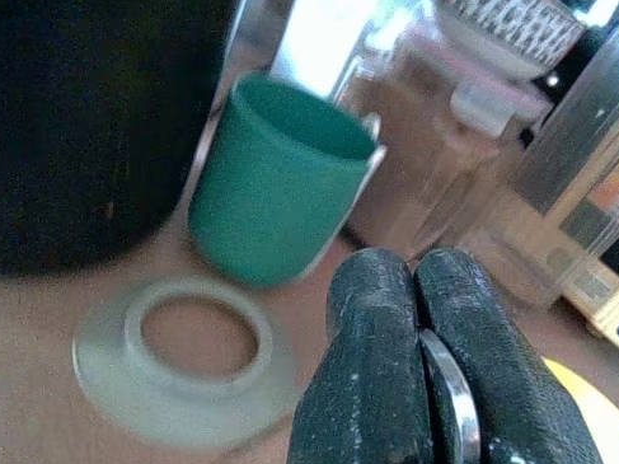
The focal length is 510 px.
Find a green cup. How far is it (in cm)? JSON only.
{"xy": [290, 165], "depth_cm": 22.8}
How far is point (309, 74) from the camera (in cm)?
37.3
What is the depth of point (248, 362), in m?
0.237
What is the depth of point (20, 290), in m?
0.213
